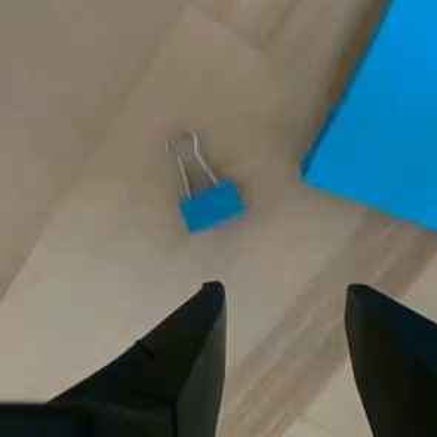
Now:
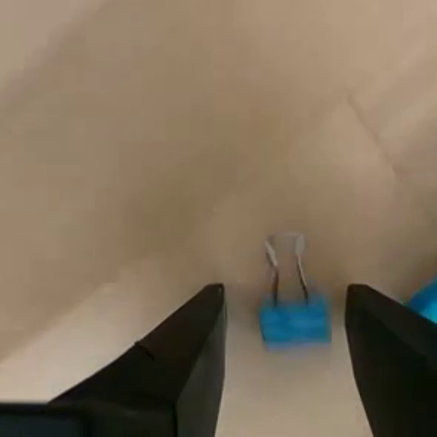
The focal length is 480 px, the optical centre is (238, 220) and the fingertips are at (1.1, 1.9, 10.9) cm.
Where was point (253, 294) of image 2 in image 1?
[169, 192]
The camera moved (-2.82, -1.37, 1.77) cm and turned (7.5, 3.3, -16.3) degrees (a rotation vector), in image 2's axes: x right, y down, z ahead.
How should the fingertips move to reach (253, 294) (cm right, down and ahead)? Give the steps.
Same point in image 1: (169, 192)
Lens distortion: small
Corrected for the turn = (169, 192) rotated by (-7.5, -3.3, 16.3) degrees = (143, 232)
Shift in x = 143 - 253 = -110 px
Pixels from centre = 143 - 238 = -95 px
Depth = (focal length × move right - pixels from centre × move ahead) / shift = (480 × (-2.82) - (-95) × 1.77) / (-110) = (-1353.6 - (-168.15)) / (-110) = -1185.45 / (-110) = 10.8 cm
Right of the camera = (x - centre x) × depth / focal length = (253 - 238) × 10.8 / 480 = 0.3 cm
Down from the camera = (y - centre y) × depth / focal length = (294 - 220) × 10.8 / 480 = 1.7 cm
Offset = (right, down, depth) - fingertips = (0.3, 1.7, 10.8) - (1.1, 1.9, 10.9) = (-0.8, -0.2, -0.1) cm
Between the fingers? yes
